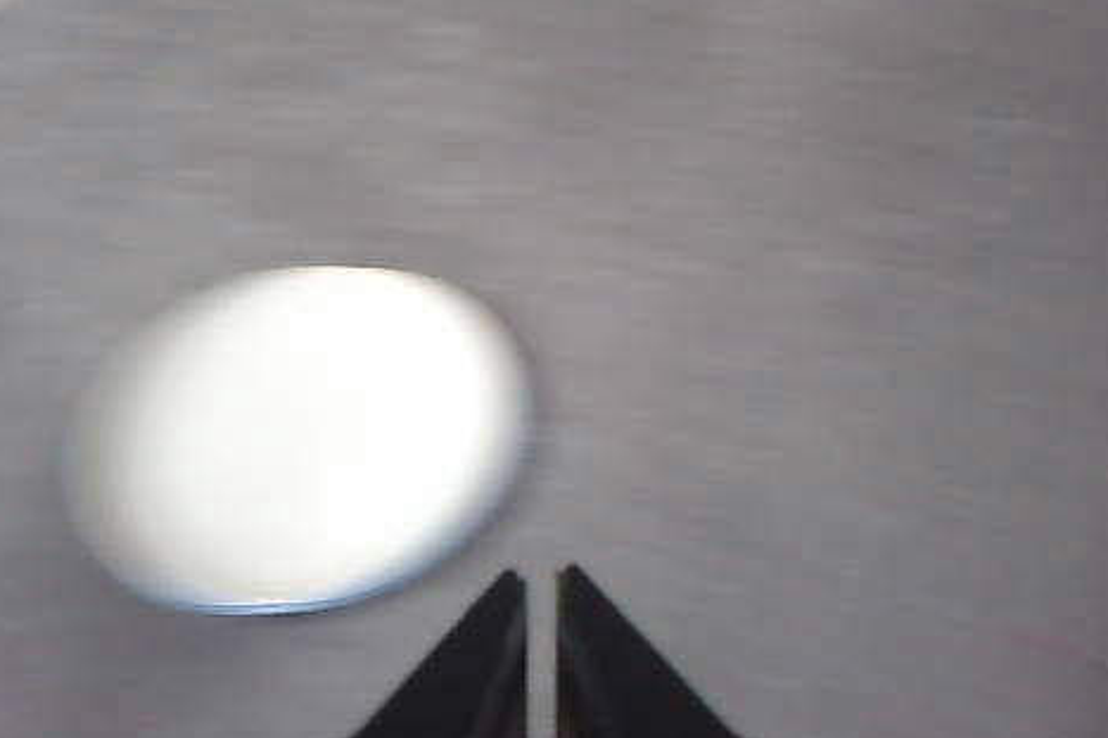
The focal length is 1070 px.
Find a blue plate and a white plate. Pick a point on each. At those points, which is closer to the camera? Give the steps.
Blue plate: at (269, 603), depth ≈ 50.4 cm
White plate: at (300, 435), depth ≈ 56.4 cm
Comparison: 50.4 < 56.4
Closer to the camera: blue plate
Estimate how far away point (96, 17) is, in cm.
84.7
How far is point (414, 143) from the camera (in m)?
0.719
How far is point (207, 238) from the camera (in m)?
0.680
